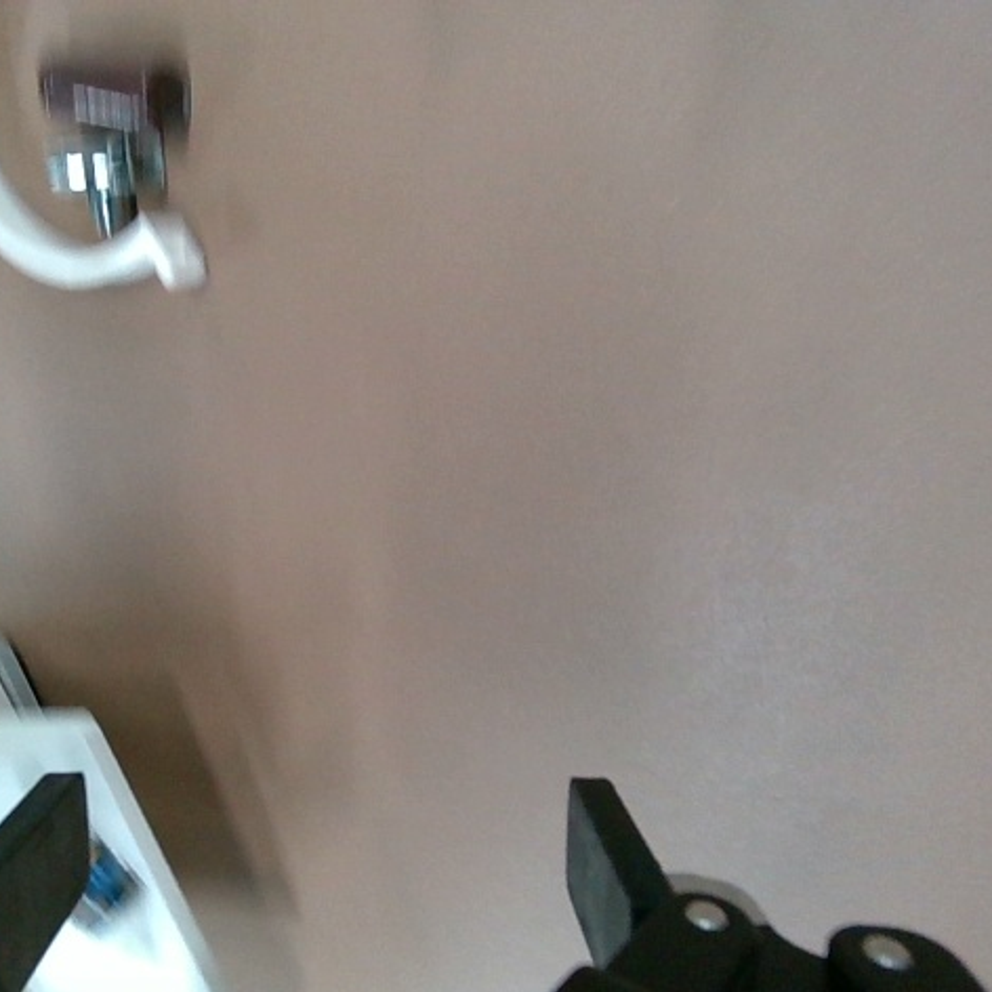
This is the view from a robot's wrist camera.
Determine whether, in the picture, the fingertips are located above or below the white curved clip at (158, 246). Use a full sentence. The fingertips appear below the white curved clip at (158, 246) in the picture.
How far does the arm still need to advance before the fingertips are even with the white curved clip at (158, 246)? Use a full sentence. For the fingertips to be even with the white curved clip at (158, 246), the arm must advance 22 cm.
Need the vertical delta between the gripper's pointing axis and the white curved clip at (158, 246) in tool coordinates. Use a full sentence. In the end effector frame, the vertical misalignment between the approach axis and the white curved clip at (158, 246) is 16 cm up.
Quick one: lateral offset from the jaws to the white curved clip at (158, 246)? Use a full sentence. The side offset from the fingertips to the white curved clip at (158, 246) works out to 9 cm to the left.
